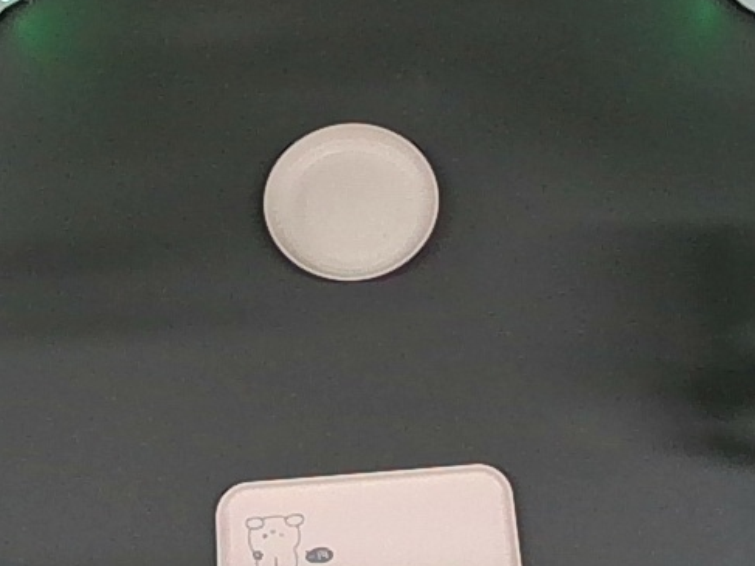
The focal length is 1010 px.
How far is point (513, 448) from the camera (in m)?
1.06
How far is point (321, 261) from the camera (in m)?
1.14
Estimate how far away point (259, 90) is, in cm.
121.7
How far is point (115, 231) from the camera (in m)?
1.17
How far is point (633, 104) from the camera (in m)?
1.19
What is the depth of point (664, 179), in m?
1.16
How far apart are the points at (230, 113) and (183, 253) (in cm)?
18.9
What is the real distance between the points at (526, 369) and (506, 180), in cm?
23.2
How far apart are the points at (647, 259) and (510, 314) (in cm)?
16.5
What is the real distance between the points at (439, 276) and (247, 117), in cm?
30.7
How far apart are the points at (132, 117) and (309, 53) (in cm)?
22.7
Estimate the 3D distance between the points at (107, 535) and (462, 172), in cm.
56.3
